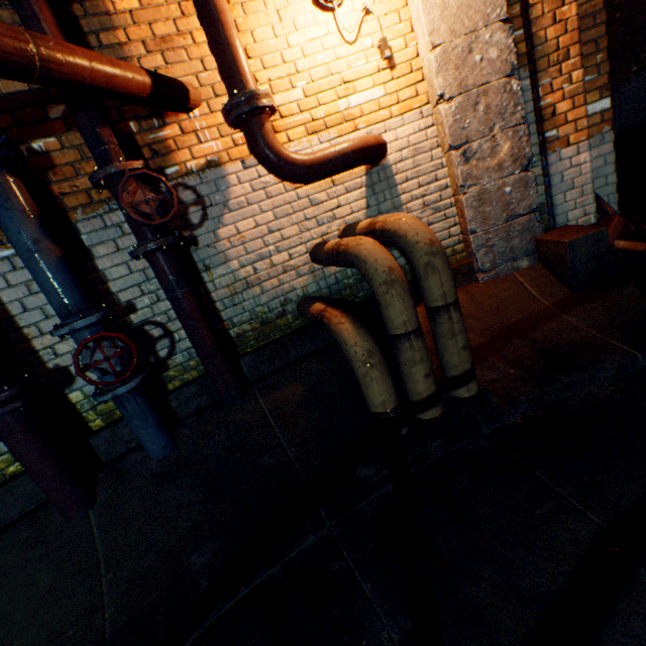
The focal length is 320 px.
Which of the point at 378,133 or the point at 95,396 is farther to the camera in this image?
the point at 378,133

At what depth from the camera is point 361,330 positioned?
2.06m

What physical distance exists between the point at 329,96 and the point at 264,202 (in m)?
1.04

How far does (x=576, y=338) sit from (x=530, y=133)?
1.93 meters

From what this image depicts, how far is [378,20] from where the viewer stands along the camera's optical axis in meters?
2.66

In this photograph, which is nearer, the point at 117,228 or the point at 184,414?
the point at 117,228

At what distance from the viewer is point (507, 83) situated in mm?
2678

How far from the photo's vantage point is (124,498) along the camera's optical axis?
88.0 inches

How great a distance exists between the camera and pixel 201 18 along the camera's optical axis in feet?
6.96

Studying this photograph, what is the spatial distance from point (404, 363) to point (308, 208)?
1.68 meters

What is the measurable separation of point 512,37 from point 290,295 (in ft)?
9.05

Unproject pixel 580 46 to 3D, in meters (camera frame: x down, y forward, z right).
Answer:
(-2.26, 2.65, 2.11)

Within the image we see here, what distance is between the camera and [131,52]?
2316mm

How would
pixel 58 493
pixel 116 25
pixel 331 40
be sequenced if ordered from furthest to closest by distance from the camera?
1. pixel 331 40
2. pixel 116 25
3. pixel 58 493

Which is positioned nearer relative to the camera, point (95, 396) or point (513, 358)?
point (95, 396)

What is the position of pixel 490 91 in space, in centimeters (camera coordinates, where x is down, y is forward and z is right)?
(-193, 269, 139)

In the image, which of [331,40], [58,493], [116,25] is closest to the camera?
[58,493]

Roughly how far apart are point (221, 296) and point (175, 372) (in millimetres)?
760

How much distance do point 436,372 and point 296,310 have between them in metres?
1.37

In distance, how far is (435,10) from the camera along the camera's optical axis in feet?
8.24

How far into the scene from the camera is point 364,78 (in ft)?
9.04

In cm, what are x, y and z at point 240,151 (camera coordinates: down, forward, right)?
(-142, 267, -68)

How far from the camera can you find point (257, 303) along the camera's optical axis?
294cm
